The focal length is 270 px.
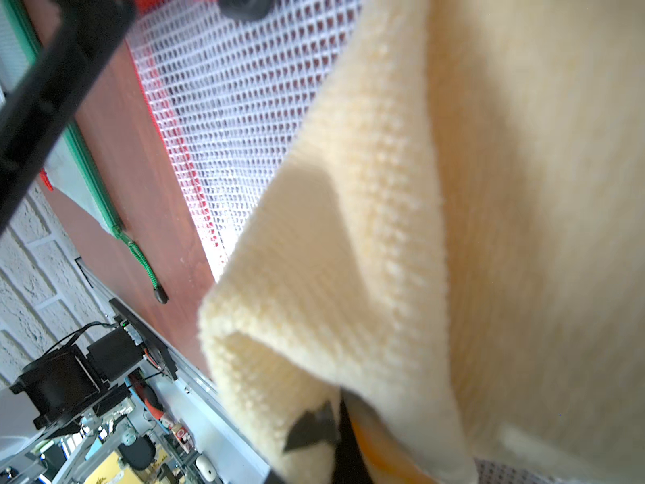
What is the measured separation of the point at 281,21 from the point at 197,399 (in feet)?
1.417

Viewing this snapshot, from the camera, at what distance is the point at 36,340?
0.574 meters

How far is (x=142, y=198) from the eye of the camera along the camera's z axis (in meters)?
0.179

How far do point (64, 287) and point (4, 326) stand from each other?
106 mm

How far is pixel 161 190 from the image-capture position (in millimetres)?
156

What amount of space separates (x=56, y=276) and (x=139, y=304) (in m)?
0.390

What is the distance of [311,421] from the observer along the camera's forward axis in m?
0.064

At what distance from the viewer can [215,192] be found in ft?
0.394

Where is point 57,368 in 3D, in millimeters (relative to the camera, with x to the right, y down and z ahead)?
(-362, 161, 373)

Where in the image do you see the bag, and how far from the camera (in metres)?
(233, 84), 0.085 metres

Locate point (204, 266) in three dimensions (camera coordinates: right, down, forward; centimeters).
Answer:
(-7.1, 1.4, 16.5)

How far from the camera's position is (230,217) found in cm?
12.2

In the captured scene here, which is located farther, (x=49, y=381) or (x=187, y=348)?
(x=49, y=381)

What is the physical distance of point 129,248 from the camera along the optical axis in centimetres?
24.7

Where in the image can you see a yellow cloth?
[493,209]

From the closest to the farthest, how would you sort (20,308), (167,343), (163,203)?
(163,203) → (167,343) → (20,308)

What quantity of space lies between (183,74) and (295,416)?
0.110 m

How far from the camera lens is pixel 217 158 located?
10.8 cm

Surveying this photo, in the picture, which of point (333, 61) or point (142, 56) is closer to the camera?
point (333, 61)
